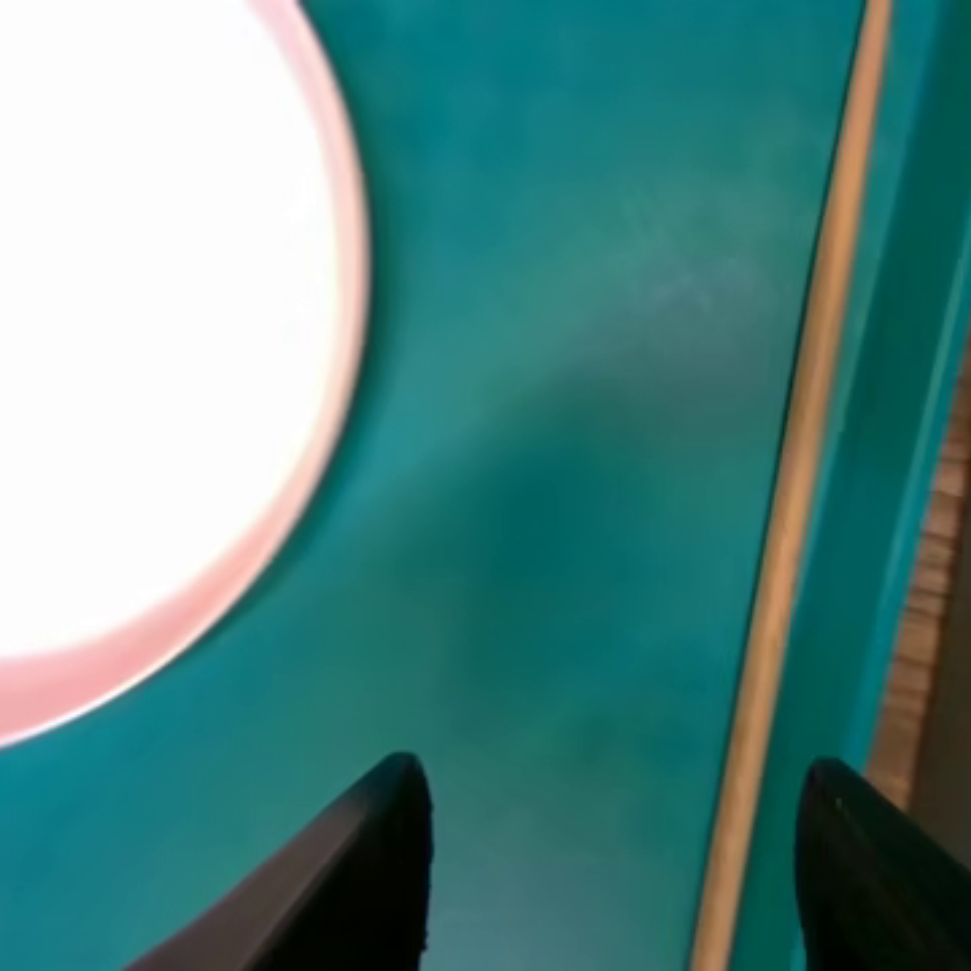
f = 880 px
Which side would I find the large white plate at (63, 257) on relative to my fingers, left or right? left
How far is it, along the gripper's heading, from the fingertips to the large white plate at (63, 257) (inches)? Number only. 4.1
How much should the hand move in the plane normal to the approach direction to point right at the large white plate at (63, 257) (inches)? left 4.3, up 1.6
